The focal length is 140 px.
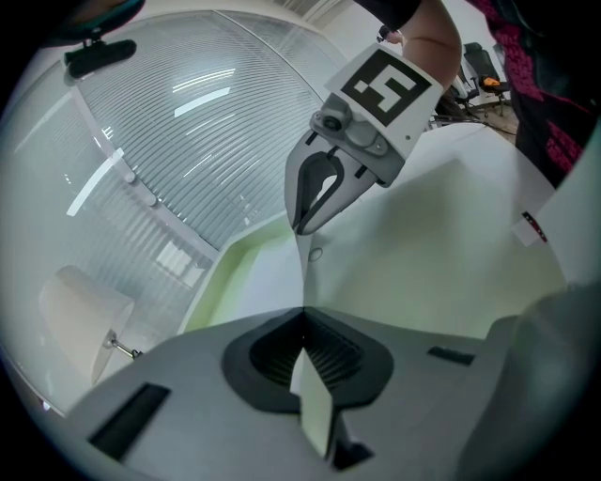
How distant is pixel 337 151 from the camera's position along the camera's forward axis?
0.405 ft

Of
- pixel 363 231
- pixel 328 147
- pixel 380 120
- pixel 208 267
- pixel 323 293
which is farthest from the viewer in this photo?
pixel 208 267

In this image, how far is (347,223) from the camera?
8.97 inches

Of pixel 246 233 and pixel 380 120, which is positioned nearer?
pixel 380 120

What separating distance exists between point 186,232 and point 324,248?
0.36 metres

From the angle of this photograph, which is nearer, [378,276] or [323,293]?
[378,276]

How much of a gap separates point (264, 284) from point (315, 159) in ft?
0.70

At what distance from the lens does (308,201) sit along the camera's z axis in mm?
164

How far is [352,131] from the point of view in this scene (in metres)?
0.10

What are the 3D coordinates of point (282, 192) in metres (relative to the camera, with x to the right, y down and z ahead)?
(-0.084, -0.187, 0.530)

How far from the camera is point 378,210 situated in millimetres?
204

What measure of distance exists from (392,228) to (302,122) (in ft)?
2.44

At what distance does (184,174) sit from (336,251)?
465 mm

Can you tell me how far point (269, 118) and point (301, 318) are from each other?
0.72 metres

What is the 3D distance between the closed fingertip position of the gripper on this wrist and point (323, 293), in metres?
0.06

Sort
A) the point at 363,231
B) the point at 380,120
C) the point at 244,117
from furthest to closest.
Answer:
1. the point at 244,117
2. the point at 363,231
3. the point at 380,120

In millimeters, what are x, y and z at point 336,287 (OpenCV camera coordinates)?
(40, 57, 164)

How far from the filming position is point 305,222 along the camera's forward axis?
0.491ft

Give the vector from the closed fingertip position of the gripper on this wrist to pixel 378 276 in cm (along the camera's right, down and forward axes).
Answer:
(7.4, -1.3, 3.3)

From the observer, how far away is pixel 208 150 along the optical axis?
1.178ft

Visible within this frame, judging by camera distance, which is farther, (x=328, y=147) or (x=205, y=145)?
(x=205, y=145)

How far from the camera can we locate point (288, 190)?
15.1 cm

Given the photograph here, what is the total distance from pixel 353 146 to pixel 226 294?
1.120 feet

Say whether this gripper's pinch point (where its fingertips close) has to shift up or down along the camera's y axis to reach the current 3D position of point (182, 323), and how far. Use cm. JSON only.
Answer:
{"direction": "down", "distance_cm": 11.5}

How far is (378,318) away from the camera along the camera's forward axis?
4.69 inches

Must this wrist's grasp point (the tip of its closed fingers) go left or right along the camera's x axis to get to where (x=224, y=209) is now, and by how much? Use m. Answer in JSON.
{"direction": "left", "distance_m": 0.253}

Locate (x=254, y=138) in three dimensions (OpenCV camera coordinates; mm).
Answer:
(-185, -387, 456)
